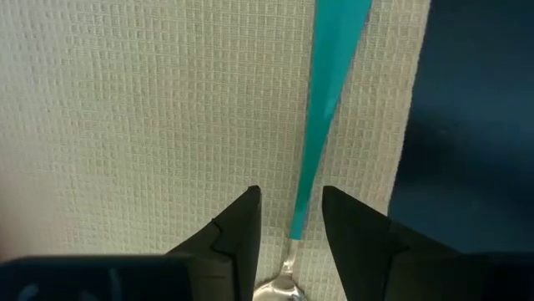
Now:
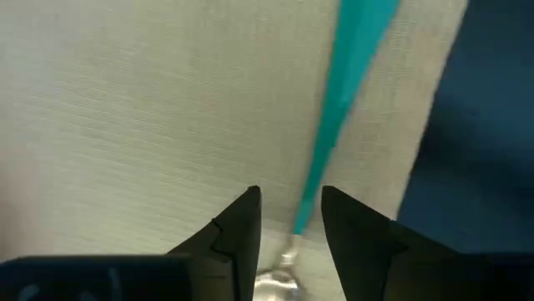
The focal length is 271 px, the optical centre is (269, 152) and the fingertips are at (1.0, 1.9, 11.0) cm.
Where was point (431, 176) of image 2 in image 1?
[419, 183]
